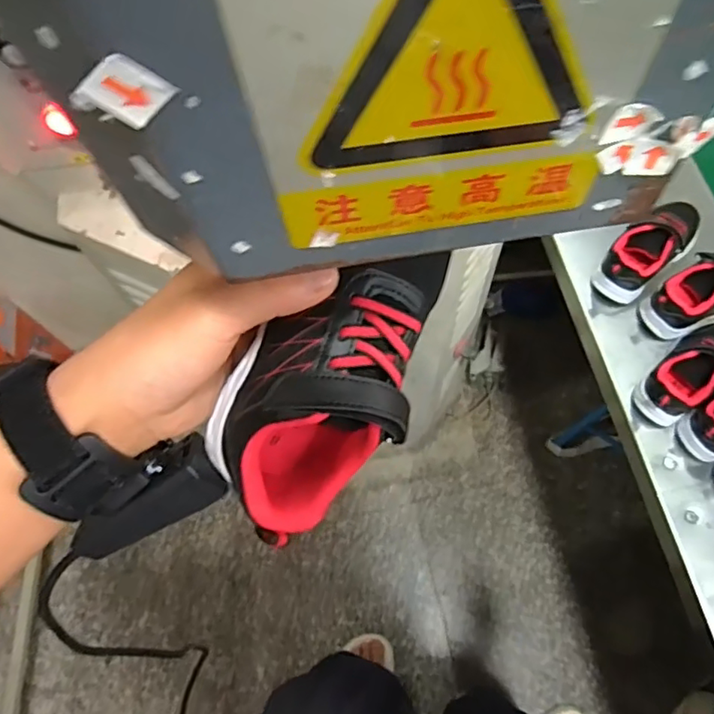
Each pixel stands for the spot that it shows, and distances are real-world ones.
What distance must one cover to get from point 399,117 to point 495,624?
49.86 inches

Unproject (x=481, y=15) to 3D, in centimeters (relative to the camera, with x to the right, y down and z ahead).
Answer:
(1.9, -5.2, 8.8)

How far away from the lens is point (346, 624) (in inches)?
48.61

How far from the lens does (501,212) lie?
136mm

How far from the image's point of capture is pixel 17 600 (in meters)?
1.214

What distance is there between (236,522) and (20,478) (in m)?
1.134

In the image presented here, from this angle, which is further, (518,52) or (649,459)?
(649,459)

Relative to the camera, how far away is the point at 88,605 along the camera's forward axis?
1301 millimetres

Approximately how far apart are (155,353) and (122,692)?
123.5 cm

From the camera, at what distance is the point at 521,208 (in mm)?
135

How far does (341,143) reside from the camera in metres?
0.108

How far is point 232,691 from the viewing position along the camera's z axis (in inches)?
47.48

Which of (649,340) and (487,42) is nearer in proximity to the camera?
(487,42)

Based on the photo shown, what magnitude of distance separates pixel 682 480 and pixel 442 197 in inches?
24.40

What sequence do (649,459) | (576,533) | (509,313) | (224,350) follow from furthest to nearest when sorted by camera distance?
(509,313)
(576,533)
(649,459)
(224,350)

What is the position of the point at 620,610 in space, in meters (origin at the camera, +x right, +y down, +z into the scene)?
(0.575, 0.550, 1.244)

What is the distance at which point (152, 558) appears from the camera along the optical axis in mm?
1320

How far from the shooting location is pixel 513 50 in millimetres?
95

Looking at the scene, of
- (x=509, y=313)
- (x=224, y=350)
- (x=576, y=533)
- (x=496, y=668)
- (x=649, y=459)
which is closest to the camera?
(x=224, y=350)

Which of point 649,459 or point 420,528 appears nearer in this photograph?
point 649,459

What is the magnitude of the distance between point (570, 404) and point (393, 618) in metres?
0.601

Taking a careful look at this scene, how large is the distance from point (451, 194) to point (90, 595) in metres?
1.408

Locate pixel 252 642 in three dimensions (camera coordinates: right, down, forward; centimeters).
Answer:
(-20.2, 57.0, 123.4)
